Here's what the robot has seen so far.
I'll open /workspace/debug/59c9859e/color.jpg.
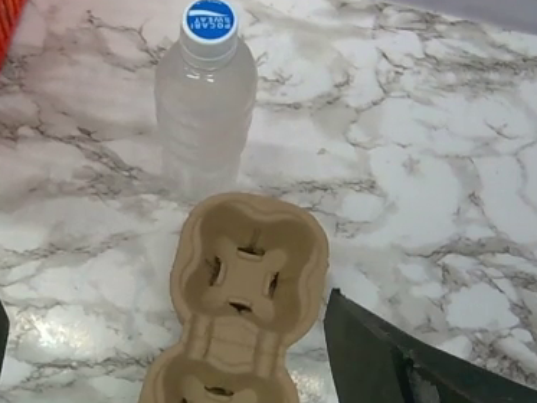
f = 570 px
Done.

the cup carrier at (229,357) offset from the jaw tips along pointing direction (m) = 0.103
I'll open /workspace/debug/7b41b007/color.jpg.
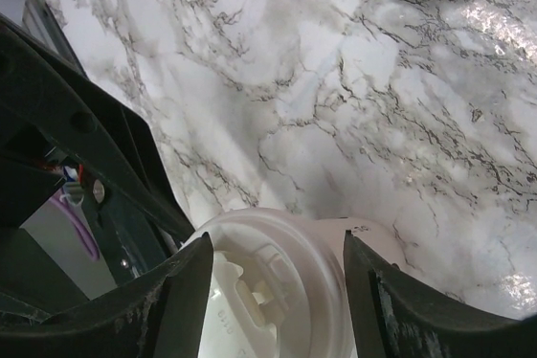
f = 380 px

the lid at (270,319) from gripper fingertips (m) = 0.028
